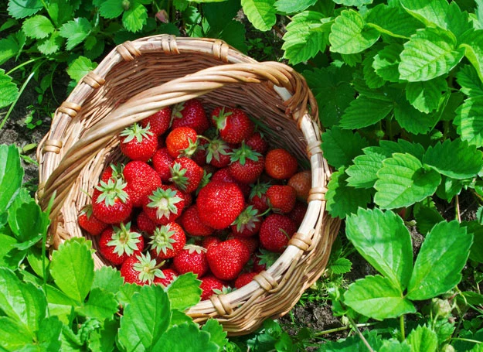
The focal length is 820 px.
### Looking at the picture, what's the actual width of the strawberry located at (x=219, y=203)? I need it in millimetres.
Looks like 34 millimetres.

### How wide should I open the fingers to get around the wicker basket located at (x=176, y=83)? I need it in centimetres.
I'd put it at 21.5 centimetres.

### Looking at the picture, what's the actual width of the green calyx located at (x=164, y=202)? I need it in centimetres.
The green calyx located at (x=164, y=202): about 2.6 centimetres.

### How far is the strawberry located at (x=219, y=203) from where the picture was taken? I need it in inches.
About 24.4 inches.

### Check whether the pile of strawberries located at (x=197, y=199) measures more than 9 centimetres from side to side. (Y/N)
Y

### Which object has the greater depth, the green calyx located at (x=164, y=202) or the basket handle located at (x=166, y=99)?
The green calyx is more distant.

